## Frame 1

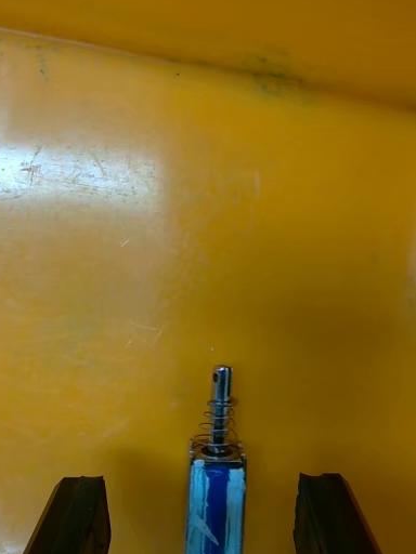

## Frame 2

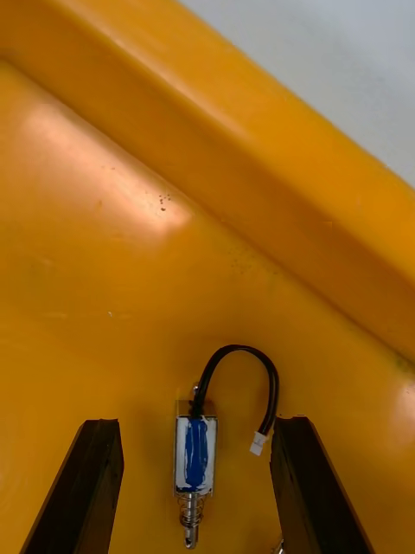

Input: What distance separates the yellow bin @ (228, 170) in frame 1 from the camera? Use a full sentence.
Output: The picture puts the yellow bin @ (228, 170) in frame 1 at a depth of 12.4 centimeters.
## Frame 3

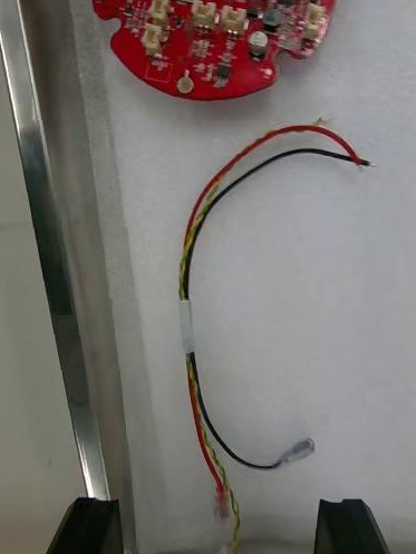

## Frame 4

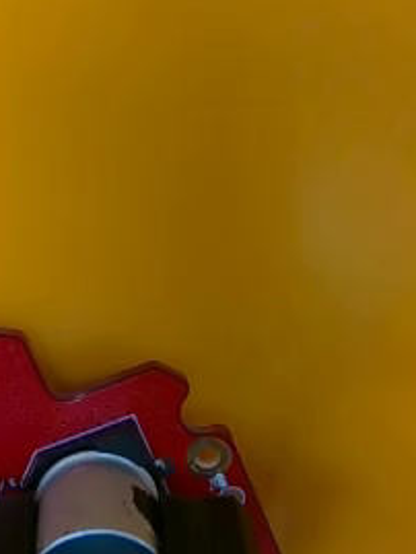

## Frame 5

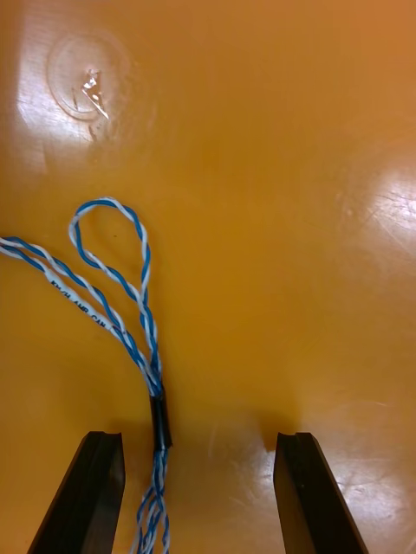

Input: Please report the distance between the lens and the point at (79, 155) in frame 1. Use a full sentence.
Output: Seen from the camera, the point at (79, 155) in frame 1 lies at a depth of 12.1 centimeters.
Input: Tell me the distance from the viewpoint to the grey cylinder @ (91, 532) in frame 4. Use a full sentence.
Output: The z-distance from the camera to the grey cylinder @ (91, 532) in frame 4 is 9.6 centimeters.
